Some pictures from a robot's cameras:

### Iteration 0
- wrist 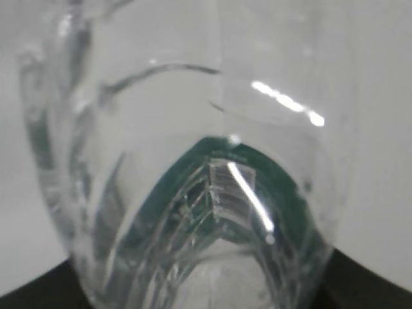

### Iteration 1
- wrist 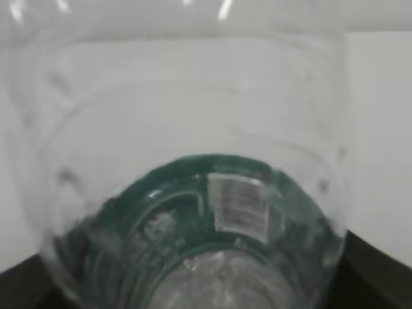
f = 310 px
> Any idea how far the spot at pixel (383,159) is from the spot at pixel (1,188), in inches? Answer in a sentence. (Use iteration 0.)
The distance of the spot at pixel (383,159) from the spot at pixel (1,188) is about 14.7 inches.
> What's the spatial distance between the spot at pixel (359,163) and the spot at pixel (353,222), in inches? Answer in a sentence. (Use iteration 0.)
Between the spot at pixel (359,163) and the spot at pixel (353,222), the distance is 2.6 inches.
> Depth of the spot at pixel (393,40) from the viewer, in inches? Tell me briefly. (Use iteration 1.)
The spot at pixel (393,40) sits 12.6 inches from the camera.
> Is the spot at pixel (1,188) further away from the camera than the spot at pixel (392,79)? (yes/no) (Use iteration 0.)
no
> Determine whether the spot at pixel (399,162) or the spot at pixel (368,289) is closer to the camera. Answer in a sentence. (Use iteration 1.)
Comparing how far the spot at pixel (399,162) and the spot at pixel (368,289) are from the camera, the nearer is the spot at pixel (368,289).
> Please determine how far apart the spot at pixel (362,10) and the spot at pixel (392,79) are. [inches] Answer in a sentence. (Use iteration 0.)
Between the spot at pixel (362,10) and the spot at pixel (392,79), the distance is 3.5 inches.
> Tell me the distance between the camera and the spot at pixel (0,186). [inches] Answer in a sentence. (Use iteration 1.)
The distance between the lens and the spot at pixel (0,186) is 8.0 inches.
